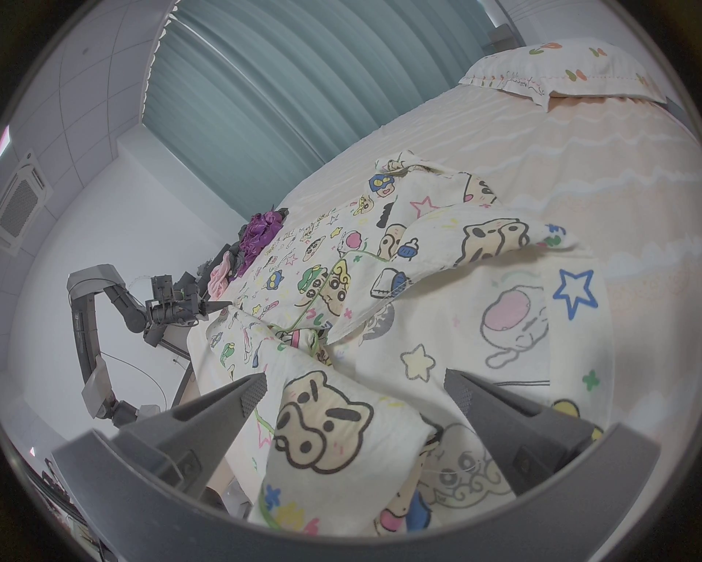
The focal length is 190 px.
### From where this photo was taken, how far away is pixel (216, 327)?
38.3 cm.

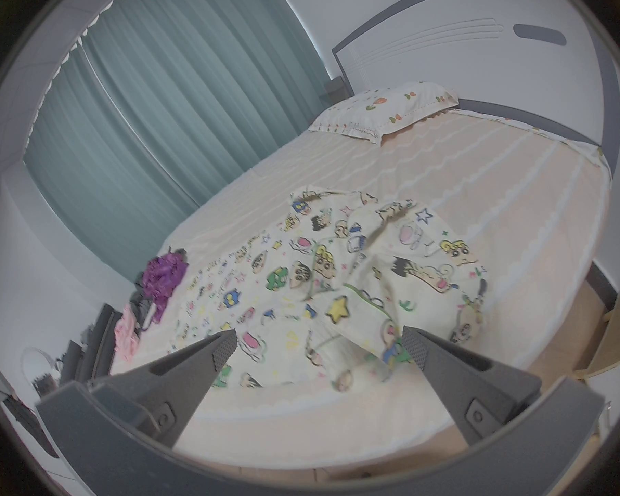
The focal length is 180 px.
### From where this photo was taken, how far away is pixel (185, 277)?
55.2 cm.

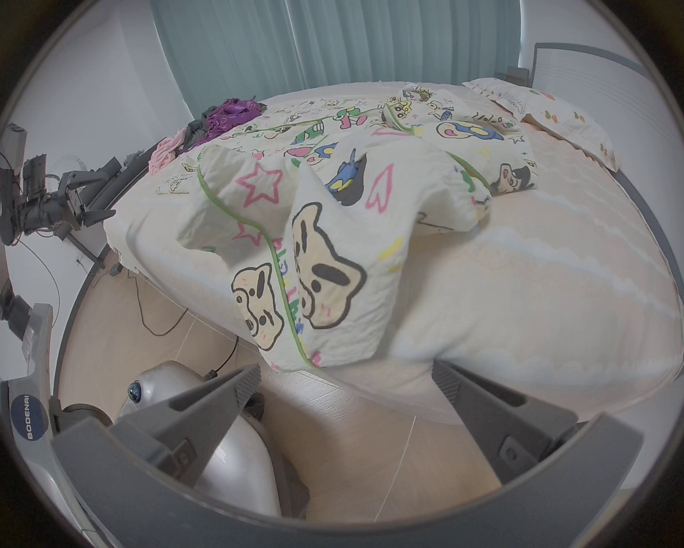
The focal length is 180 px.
### From where this photo was taken, how far away is pixel (463, 371)?
7.1 cm.

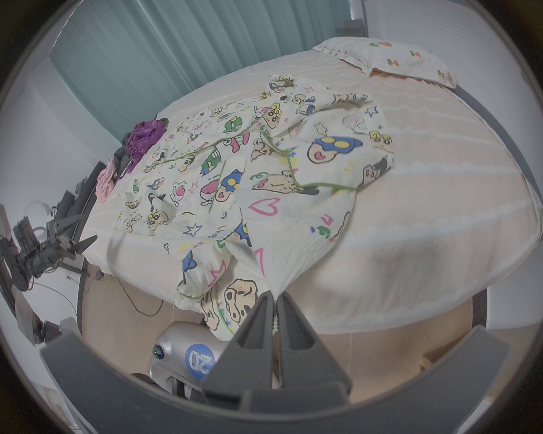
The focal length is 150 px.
### From where this photo was taken, how far away is pixel (156, 223)?
17.5 cm.

